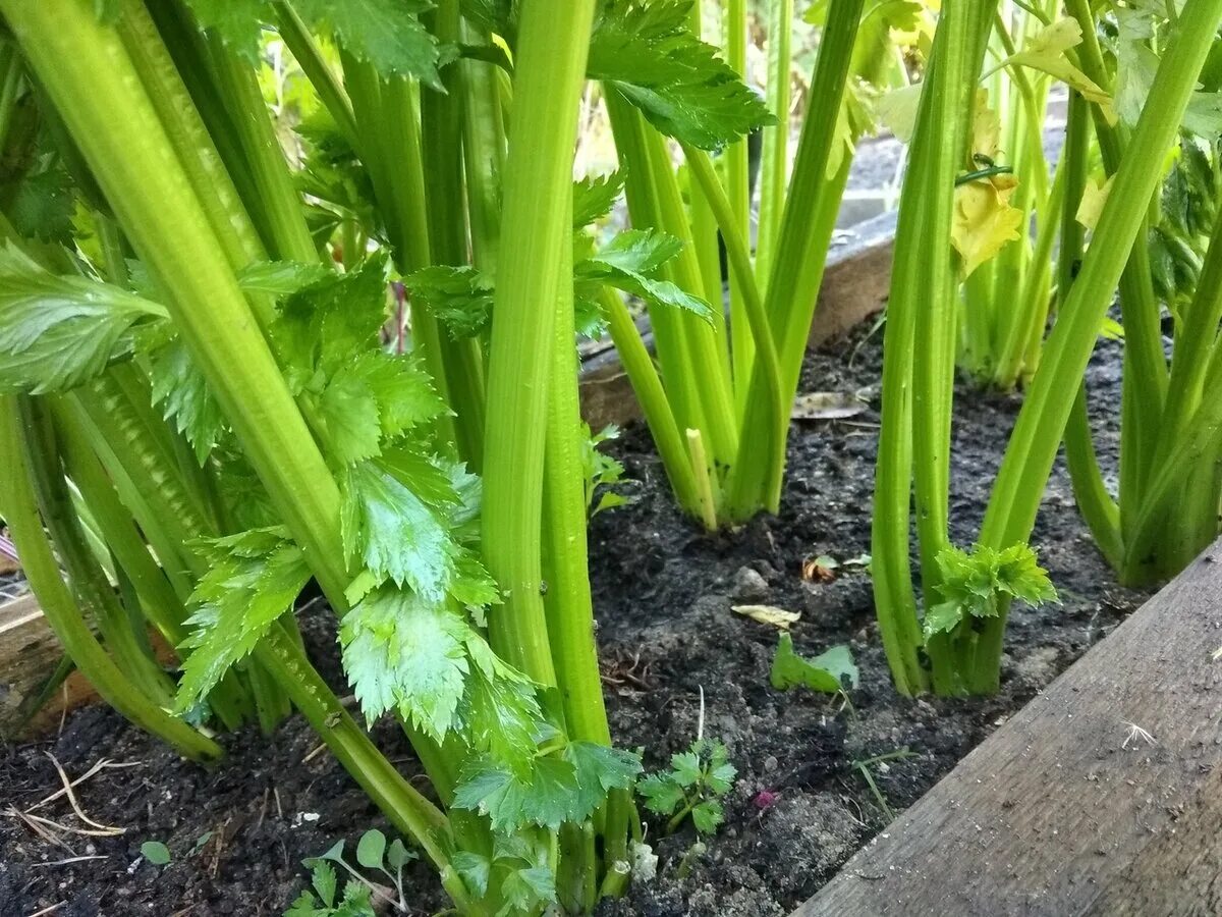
Input: Work out how far the spot at pixel (66, 322) is from the celery leaf at (238, 604). Use millimeters.
Output: 92 millimetres
Input: In the actual world, the small weed sprout at (691, 787) is how far from the thick stalk at (652, 399), in millimeters?
Output: 244 millimetres
Input: Which is further off, the thick stalk at (652, 399) or the pale green celery stalk at (572, 591)?
Output: the thick stalk
Input: What's the distance from my viewpoint to the small weed sprout at (691, 787), in millimeters?
Output: 467 millimetres
